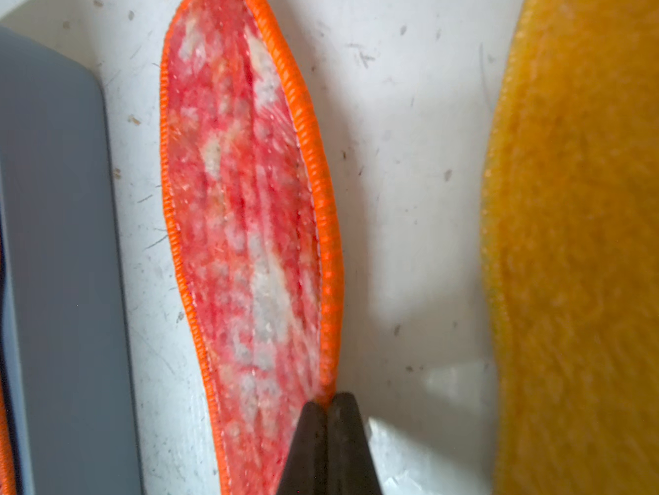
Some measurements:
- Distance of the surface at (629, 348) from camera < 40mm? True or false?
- False
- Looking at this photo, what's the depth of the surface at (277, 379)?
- About 108mm
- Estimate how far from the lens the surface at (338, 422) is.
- About 87mm
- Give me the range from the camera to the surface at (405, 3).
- About 88mm
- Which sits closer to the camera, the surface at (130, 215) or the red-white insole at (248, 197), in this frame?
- The red-white insole at (248, 197)
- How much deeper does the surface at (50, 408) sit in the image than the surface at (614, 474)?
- About 50mm
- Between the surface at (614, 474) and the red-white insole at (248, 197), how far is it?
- About 109mm
